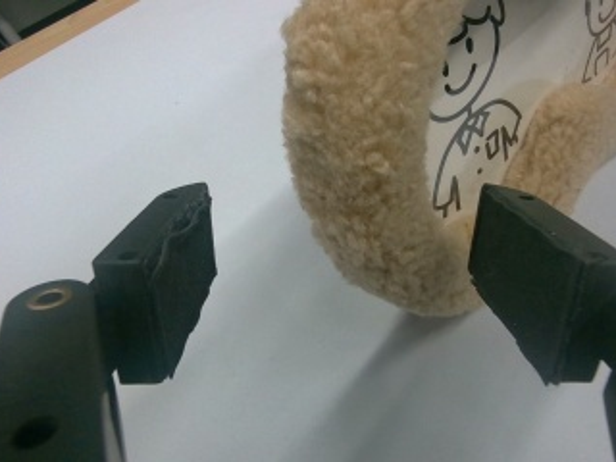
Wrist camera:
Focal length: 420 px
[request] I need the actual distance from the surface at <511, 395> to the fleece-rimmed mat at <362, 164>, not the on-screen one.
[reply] 3.6 inches
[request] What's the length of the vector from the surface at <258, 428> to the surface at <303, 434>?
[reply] 0.6 inches
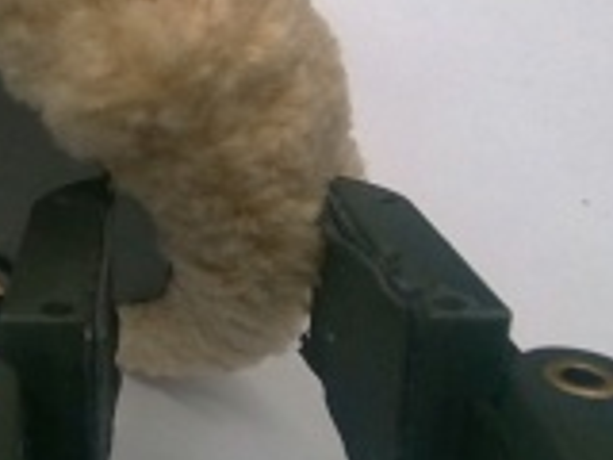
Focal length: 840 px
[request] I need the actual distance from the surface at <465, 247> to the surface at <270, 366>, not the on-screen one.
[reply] 2.3 inches
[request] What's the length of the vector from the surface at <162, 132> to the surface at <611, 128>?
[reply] 7.3 inches
